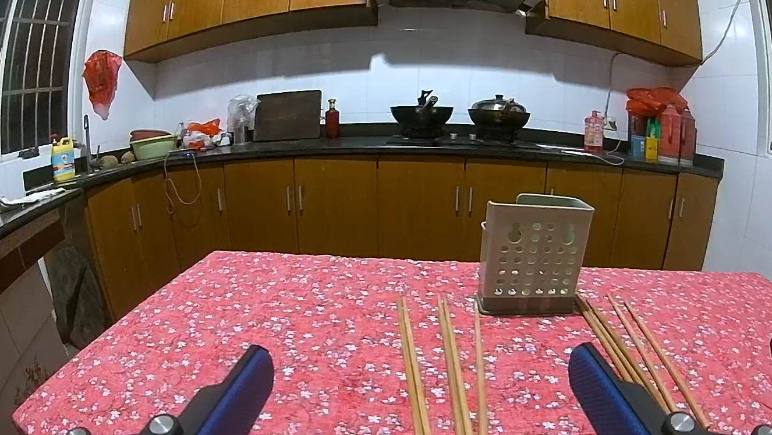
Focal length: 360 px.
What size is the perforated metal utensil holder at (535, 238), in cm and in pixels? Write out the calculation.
Physical size ≈ 15.7 cm
Edges: (530, 314), (540, 194)
Size in the image = √((540 − 530)² + (314 − 194)²) = 120 px
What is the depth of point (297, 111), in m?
1.902
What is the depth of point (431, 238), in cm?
162.5
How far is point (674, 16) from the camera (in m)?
1.411
